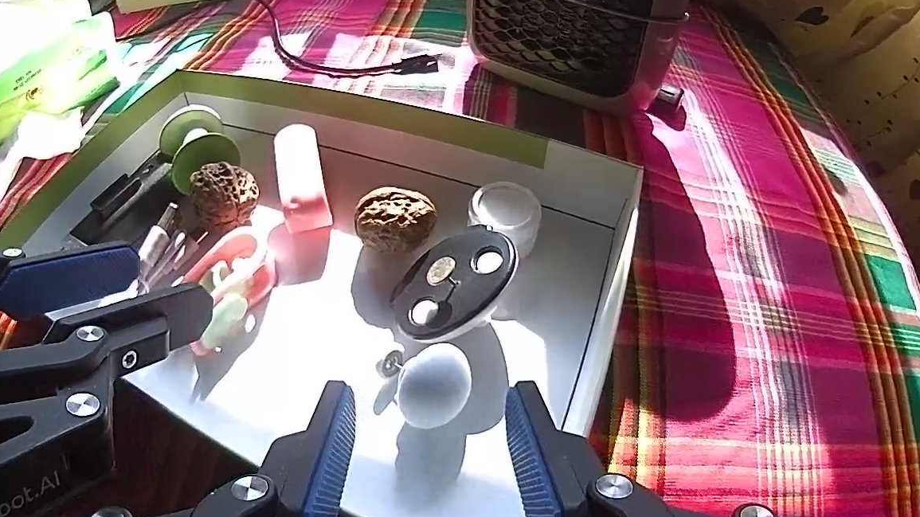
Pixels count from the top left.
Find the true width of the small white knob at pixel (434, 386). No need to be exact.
23 millimeters
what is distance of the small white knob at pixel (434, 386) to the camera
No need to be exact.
136 millimeters
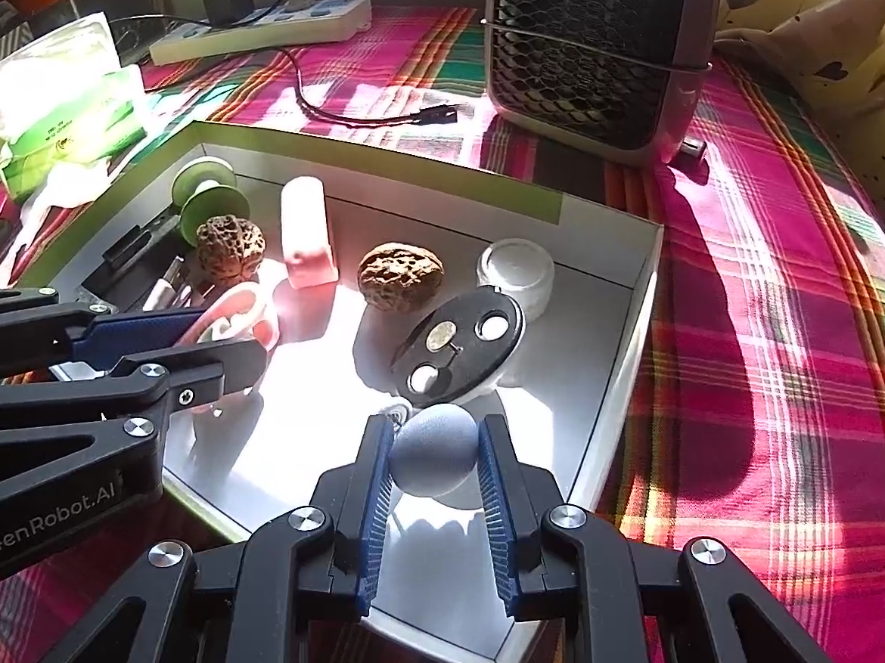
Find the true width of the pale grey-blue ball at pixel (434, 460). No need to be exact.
25 millimeters
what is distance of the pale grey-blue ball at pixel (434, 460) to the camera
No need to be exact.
106 millimeters
